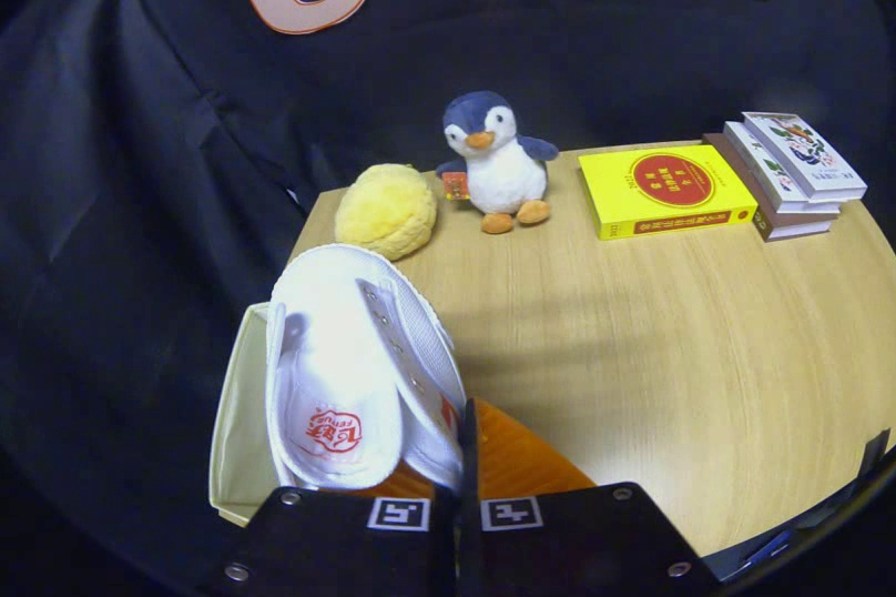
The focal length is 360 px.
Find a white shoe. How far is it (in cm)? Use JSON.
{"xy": [362, 371], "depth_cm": 12.4}
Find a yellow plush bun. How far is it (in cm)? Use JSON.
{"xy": [386, 210], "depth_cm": 49.0}
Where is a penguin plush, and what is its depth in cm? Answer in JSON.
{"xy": [505, 158], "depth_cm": 48.0}
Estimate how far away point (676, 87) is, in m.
0.517
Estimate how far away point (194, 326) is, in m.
0.747
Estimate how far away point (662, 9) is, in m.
0.397
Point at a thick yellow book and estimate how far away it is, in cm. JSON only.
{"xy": [658, 188], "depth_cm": 47.1}
